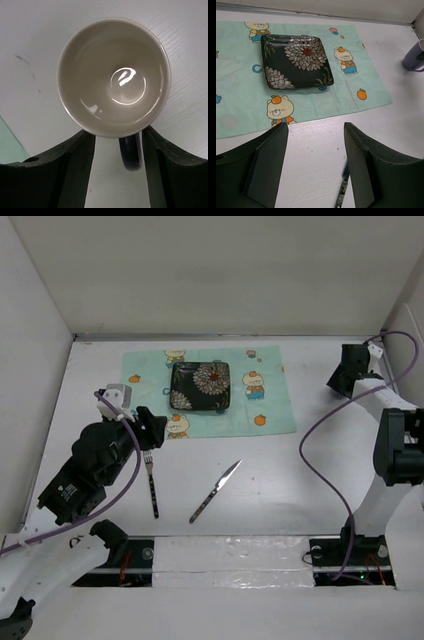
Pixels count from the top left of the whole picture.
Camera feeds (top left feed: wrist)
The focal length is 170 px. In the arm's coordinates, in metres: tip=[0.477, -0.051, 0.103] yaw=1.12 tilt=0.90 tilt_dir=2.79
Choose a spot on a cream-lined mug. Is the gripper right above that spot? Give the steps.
Cream-lined mug: pixel (114, 75)
Going straight down, the gripper lands at: (118, 127)
Error right in the image ≈ -0.003 m
Error up in the image ≈ 0.044 m
Image right, in the arm's axes = (cos(yaw), sin(yaw)) = (cos(1.12), sin(1.12)) = (0.436, 0.900)
Image up, in the arm's axes = (-sin(yaw), cos(yaw)) = (-0.900, 0.436)
Move = error right × image right + error up × image up = -0.003 × (0.436, 0.900) + 0.044 × (-0.900, 0.436) = (-0.041, 0.016) m
Target = tip + move = (0.477, -0.051) + (-0.041, 0.016) = (0.436, -0.035) m
Distance to move = √((-0.041)² + 0.016²) = 0.044 m
Lined up (within 0.02 m)? 0.044 ≥ 0.02, so no
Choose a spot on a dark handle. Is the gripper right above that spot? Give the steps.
Dark handle: pixel (130, 154)
Going straight down, the gripper lands at: (118, 127)
Error right in the image ≈ 0.011 m
Error up in the image ≈ -0.020 m
Image right, in the arm's axes = (cos(yaw), sin(yaw)) = (cos(1.12), sin(1.12)) = (0.436, 0.900)
Image up, in the arm's axes = (-sin(yaw), cos(yaw)) = (-0.900, 0.436)
Move = error right × image right + error up × image up = 0.011 × (0.436, 0.900) + (-0.020) × (-0.900, 0.436) = (0.023, 0.001) m
Target = tip + move = (0.477, -0.051) + (0.023, 0.001) = (0.500, -0.050) m
Distance to move = √(0.023² + 0.001²) = 0.023 m
Lined up (within 0.02 m)? 0.023 ≥ 0.02, so no
